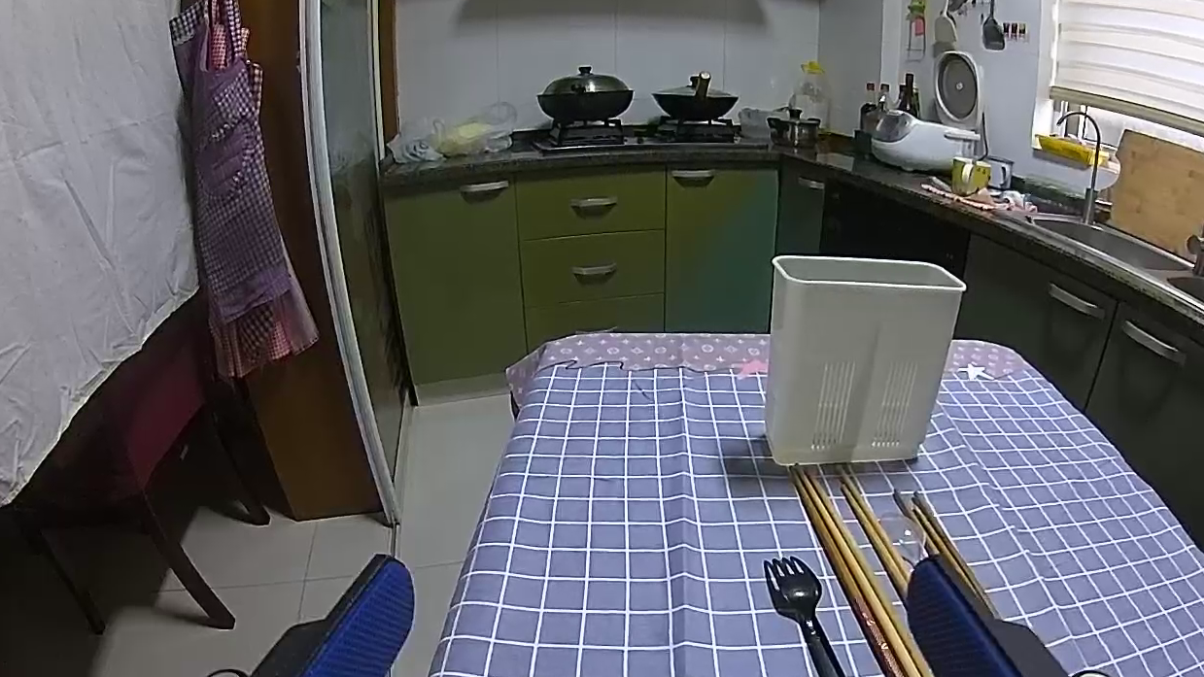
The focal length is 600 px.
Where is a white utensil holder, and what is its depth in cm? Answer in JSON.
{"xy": [860, 332], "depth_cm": 42.0}
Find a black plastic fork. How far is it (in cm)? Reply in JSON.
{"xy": [790, 582], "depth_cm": 37.0}
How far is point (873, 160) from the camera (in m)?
1.763
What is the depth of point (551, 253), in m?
1.832
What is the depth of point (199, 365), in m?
1.113
